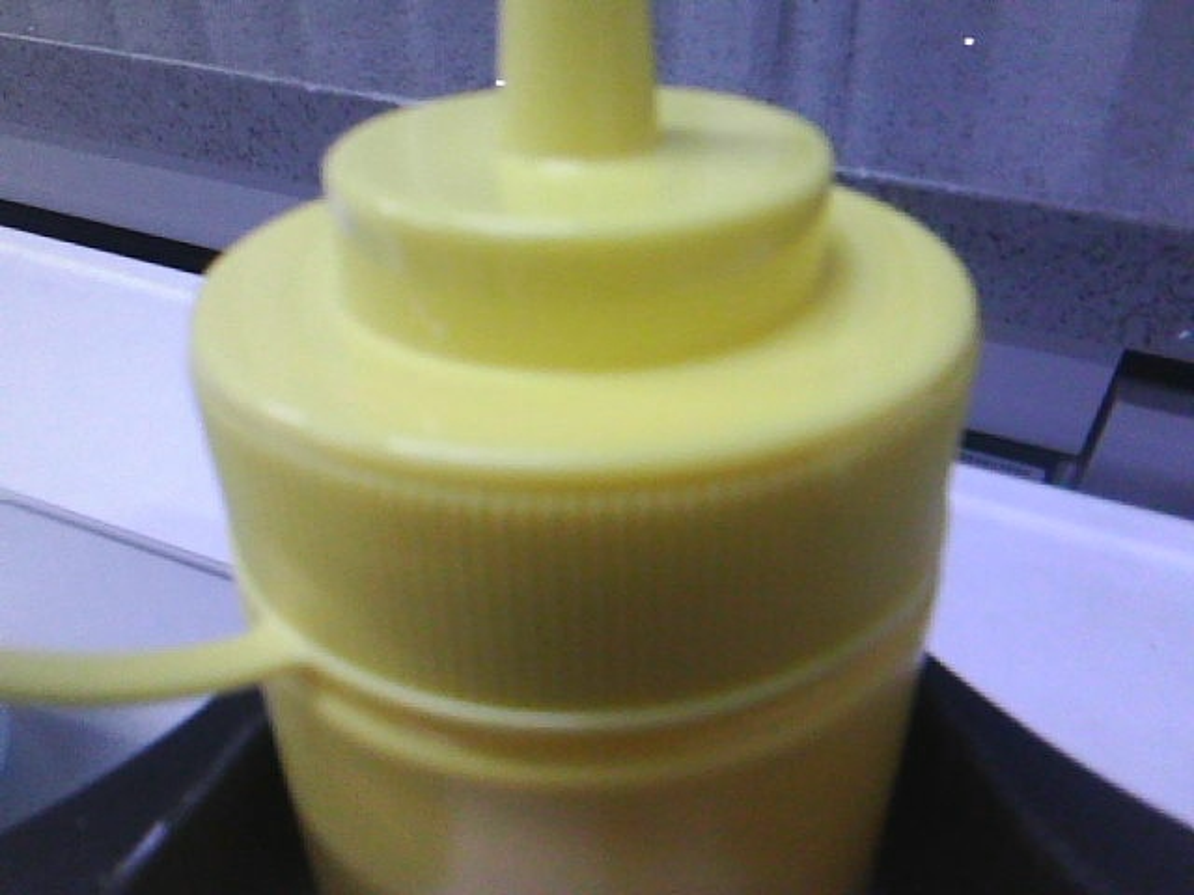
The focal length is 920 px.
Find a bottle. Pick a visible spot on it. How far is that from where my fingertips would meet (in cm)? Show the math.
Where the fingertips would meet: pixel (614, 677), depth ~ 11.7 cm
Bottle: pixel (588, 465), depth ~ 5.2 cm
Ahead = object depth - fingertip depth = 5.2 - 11.7 = -6.5 cm
Right of the fingertips ~ -0.3 cm
Down from the fingertips ~ -3.0 cm
Total distance = sqrt(ahead**2 + right**2 + down**2) = sqrt((-6.5)**2 + (-0.3)**2 + (-3.0)**2) = 7.2 cm
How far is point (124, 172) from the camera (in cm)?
40.8
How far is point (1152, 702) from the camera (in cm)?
23.5
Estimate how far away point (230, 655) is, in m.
0.069
